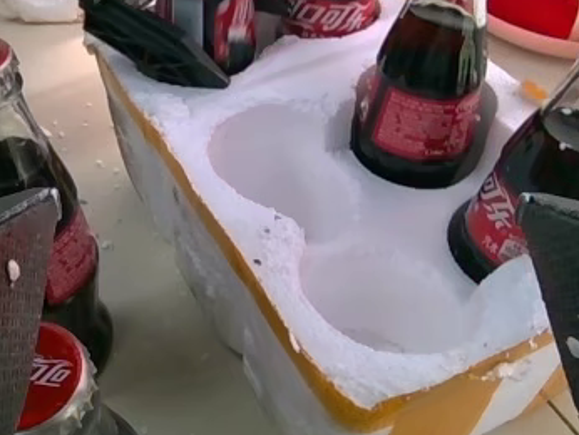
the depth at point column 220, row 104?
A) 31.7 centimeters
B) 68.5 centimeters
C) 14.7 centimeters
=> A)
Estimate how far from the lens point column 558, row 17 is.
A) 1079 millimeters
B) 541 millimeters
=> B)
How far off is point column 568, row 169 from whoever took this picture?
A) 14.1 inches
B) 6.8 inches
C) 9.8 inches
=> C)
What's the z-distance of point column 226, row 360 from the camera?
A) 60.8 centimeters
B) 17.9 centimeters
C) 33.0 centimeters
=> C)
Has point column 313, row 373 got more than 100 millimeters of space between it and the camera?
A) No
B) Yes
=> B)
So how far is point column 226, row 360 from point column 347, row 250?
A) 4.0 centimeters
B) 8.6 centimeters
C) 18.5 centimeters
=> B)
